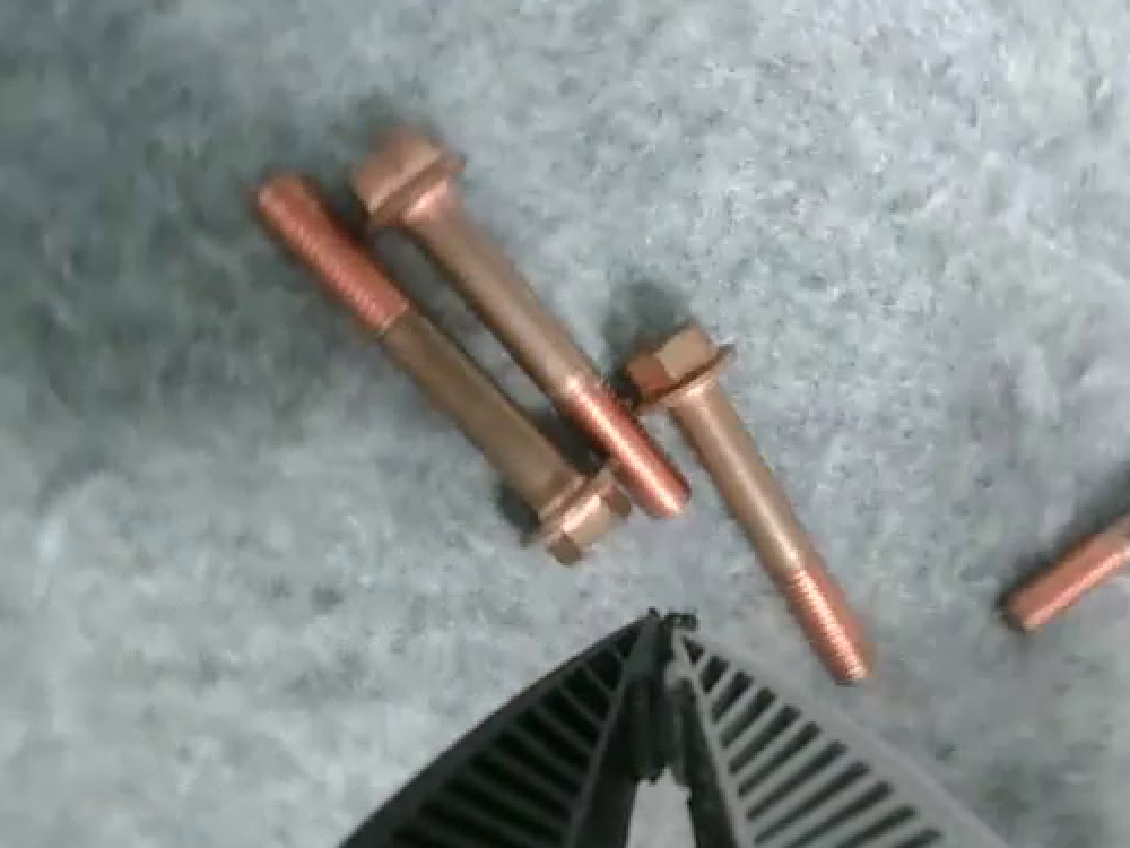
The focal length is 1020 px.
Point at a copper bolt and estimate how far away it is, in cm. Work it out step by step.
Pixel: (575, 507)
Edge pixels: (275, 177), (599, 537)
Size in the image = √((599 − 275)² + (537 − 177)²) = 484 px
Physical size ≈ 7.3 cm
Distance from the camera = focal length × physical size / size in the image = 1020 × 7.3 / 484 = 15.4 cm
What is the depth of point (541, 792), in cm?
9.7
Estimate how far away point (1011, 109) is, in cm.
21.9
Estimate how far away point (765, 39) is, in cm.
19.5
